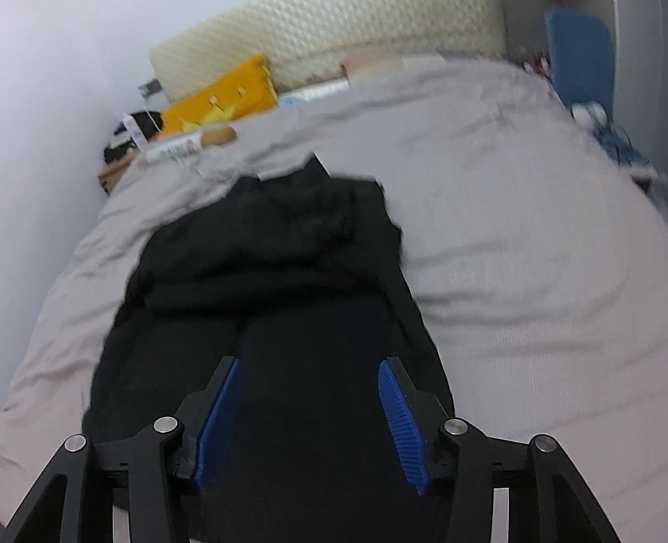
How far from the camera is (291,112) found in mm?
1009

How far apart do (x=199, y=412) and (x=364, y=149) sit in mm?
780

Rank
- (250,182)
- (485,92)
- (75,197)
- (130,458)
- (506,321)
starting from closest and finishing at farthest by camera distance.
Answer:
1. (130,458)
2. (506,321)
3. (250,182)
4. (485,92)
5. (75,197)

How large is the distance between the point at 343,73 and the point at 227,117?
0.552 meters

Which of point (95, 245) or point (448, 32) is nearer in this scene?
point (95, 245)

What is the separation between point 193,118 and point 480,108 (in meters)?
1.160

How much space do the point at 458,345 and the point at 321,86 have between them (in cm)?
126.9

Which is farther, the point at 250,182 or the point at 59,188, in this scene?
the point at 59,188

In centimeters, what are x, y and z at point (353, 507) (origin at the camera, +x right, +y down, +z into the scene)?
(2.5, 23.3, 25.3)

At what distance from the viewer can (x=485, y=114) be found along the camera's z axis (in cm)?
76.4

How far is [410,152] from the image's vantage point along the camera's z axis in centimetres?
71.7

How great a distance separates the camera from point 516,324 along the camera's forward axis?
15.06 inches

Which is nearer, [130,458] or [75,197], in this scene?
[130,458]

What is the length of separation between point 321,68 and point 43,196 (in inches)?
55.63

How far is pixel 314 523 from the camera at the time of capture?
0.246m

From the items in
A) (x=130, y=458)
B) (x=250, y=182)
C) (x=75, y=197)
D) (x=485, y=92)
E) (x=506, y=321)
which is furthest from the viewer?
(x=75, y=197)

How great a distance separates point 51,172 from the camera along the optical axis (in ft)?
3.311

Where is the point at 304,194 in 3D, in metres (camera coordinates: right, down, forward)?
(-0.045, -0.121, 0.494)

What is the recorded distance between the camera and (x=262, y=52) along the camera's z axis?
1.174 m

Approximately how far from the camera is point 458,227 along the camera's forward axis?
526mm

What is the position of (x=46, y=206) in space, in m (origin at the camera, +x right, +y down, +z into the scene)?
(-1.306, -0.312, 0.997)

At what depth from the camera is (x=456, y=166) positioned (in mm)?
645

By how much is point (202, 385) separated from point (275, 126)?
855 millimetres
